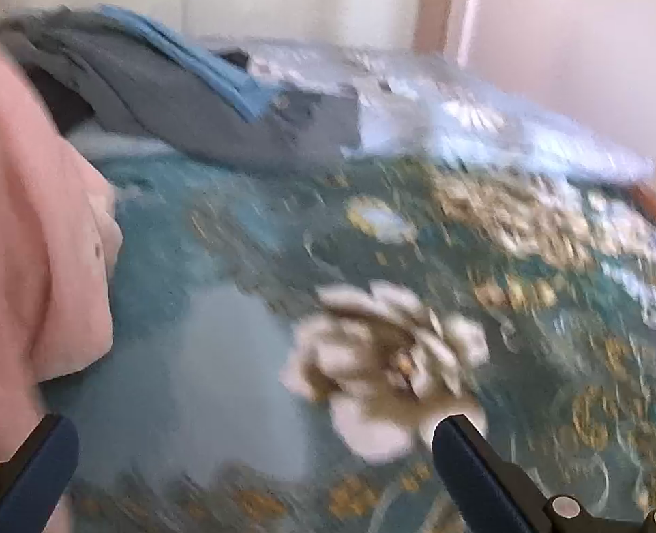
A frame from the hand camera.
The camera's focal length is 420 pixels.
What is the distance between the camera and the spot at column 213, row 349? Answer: 27.3 cm
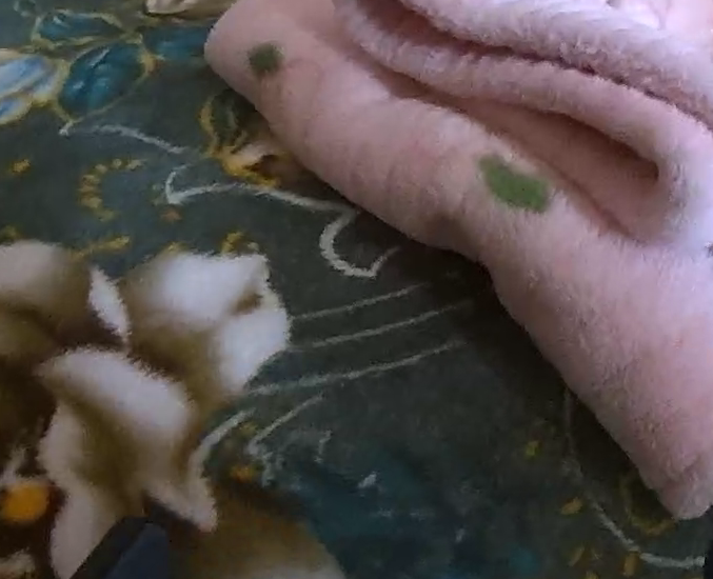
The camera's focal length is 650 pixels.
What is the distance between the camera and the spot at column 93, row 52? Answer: 25.8 cm
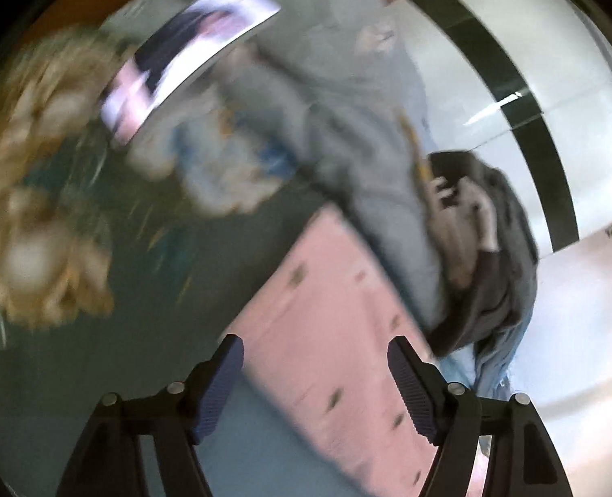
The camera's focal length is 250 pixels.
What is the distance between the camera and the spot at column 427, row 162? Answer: 29.8 cm
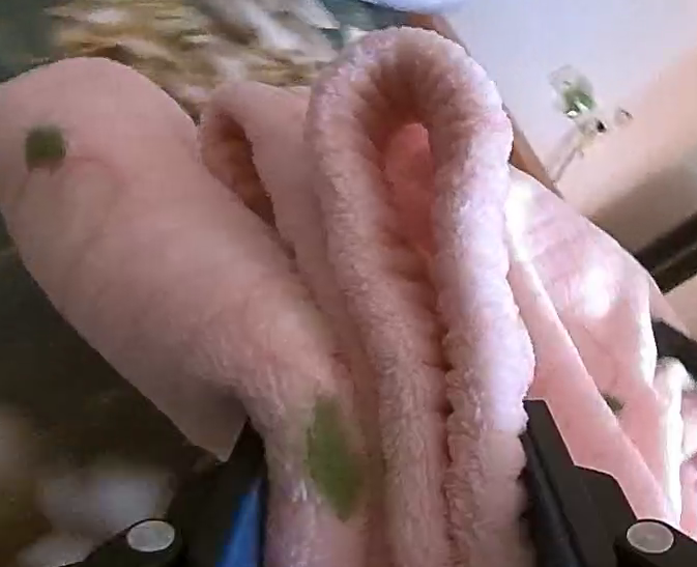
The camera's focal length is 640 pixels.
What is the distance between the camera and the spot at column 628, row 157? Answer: 169.7 cm
